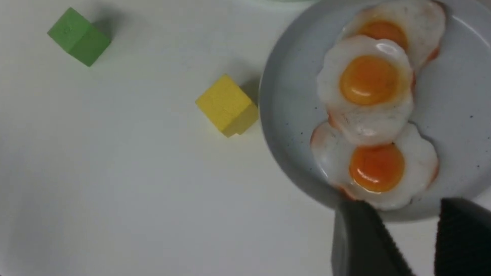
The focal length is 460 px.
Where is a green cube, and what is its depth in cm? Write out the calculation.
Pixel: (73, 32)
Edges: (67, 52), (90, 23)
Span in pixels = √((90 - 67)² + (52 - 23)²) = 37 px
Real span ≈ 3.4 cm
Distance from the camera = focal length · real span / span in pixels = 460 · 3.4 / 37 = 42.3 cm
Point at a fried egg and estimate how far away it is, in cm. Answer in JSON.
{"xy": [382, 175], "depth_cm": 32.5}
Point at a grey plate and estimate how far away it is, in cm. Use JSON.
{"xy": [472, 114], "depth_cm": 32.6}
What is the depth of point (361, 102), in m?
0.336
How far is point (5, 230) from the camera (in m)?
0.427
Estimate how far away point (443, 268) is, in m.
0.113
